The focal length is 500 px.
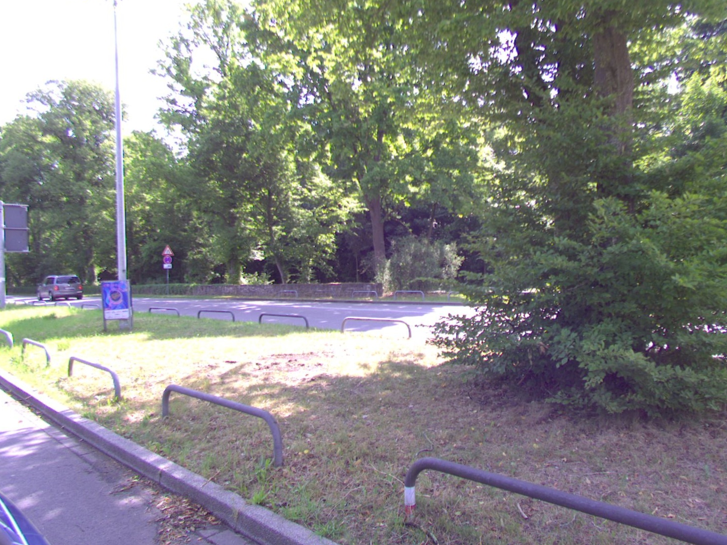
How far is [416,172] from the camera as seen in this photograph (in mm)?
24194

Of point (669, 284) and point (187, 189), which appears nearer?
point (669, 284)

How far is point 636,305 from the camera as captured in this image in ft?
12.4

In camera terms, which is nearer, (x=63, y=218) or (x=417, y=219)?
(x=417, y=219)

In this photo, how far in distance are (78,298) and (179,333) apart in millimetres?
25663

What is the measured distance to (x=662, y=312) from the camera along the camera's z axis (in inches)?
154

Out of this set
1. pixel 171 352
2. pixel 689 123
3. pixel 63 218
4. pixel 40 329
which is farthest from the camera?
pixel 63 218

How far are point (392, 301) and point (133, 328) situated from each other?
12728 millimetres

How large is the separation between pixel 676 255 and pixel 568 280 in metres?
1.09

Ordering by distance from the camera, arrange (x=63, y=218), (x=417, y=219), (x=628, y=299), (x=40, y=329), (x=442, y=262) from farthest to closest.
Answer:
(x=63, y=218) → (x=417, y=219) → (x=442, y=262) → (x=40, y=329) → (x=628, y=299)

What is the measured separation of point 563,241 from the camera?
181 inches

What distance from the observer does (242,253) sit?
127ft

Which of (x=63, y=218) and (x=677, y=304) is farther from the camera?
(x=63, y=218)

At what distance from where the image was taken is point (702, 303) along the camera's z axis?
3.69 m

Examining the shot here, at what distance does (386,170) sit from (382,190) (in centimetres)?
426

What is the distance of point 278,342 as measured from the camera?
361 inches

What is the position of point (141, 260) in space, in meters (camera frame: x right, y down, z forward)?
(-19.54, -1.08, 45.46)

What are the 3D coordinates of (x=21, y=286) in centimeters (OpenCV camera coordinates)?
(-4685, 179, 7183)

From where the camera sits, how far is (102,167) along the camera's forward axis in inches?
2111

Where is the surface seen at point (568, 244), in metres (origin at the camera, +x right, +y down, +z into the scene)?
(1.84, -0.24, 4.33)

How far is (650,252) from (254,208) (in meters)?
30.8

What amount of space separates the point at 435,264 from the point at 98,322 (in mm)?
14744

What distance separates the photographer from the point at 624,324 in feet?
12.4
